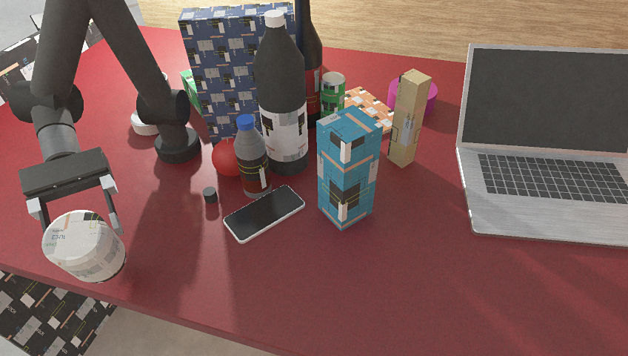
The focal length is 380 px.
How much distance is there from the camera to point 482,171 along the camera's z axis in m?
0.75

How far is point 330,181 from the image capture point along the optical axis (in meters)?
0.61

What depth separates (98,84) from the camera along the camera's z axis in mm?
1045

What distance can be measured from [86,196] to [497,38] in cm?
116.2

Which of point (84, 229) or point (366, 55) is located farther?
point (366, 55)

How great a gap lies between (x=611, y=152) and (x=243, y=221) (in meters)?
0.76

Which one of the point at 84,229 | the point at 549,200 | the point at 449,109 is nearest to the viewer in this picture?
the point at 84,229

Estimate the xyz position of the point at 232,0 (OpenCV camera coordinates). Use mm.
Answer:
(-280, -606, 1282)

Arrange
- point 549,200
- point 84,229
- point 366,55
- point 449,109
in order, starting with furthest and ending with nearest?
point 366,55
point 449,109
point 549,200
point 84,229

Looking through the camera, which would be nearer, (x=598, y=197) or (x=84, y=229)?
(x=84, y=229)

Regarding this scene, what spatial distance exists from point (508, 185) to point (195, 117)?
2.343 feet

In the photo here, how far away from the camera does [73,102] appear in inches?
25.55

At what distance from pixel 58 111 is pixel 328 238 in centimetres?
49.3

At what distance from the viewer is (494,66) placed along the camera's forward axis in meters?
0.77

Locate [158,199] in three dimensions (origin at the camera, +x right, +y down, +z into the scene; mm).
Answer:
(-303, 43, 732)

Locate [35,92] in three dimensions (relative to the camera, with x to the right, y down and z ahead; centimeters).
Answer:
(-44.8, -13.7, 60.2)

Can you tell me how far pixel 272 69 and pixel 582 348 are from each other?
605 millimetres

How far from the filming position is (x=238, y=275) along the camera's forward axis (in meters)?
0.61

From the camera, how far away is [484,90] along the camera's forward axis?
77.7cm

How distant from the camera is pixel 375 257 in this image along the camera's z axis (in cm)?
62.8

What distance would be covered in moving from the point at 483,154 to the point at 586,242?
24.4cm

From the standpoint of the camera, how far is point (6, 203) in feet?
2.41

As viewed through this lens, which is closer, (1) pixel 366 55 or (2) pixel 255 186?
(2) pixel 255 186
